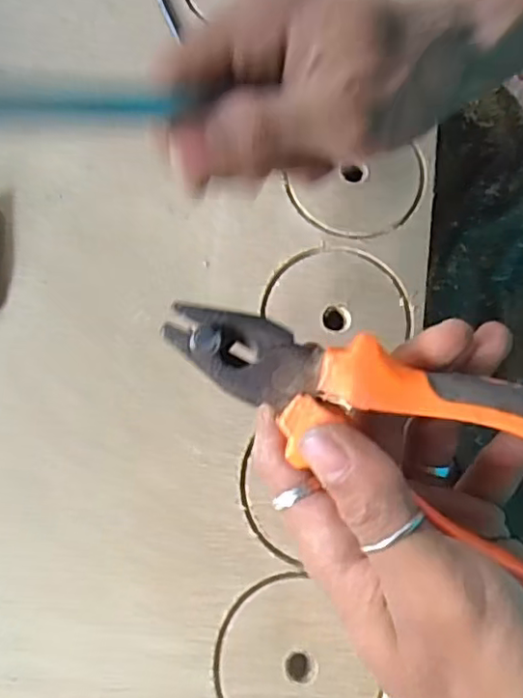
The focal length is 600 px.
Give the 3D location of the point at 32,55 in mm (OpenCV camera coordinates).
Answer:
(-113, -145, 277)

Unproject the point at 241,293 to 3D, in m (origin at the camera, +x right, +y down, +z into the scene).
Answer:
(-0.009, -0.027, 0.265)

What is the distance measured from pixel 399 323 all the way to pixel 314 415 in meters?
0.093

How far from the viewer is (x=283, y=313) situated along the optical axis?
26.4cm

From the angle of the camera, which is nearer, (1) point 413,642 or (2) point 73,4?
(1) point 413,642

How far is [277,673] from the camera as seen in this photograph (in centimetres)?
24.3

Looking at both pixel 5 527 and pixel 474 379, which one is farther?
pixel 5 527

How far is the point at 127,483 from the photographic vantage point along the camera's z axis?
247mm

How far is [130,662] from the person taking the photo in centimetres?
24.0

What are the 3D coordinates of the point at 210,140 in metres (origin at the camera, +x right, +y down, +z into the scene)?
(-0.017, -0.069, 0.189)

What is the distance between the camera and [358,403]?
0.618ft

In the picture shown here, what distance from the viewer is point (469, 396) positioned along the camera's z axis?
18.9 cm

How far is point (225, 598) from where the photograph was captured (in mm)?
245

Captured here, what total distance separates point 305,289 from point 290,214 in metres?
0.036

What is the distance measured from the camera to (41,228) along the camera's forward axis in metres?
0.263

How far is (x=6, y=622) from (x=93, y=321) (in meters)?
0.121

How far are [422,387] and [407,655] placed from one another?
73mm

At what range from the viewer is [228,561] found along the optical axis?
0.247 m

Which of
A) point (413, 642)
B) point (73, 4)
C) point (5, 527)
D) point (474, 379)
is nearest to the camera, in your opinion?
point (413, 642)

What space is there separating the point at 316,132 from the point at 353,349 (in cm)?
7.1

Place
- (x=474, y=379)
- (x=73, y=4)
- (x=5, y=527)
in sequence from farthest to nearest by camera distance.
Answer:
1. (x=73, y=4)
2. (x=5, y=527)
3. (x=474, y=379)

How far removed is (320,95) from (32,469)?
0.180 meters

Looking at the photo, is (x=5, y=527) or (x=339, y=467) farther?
(x=5, y=527)
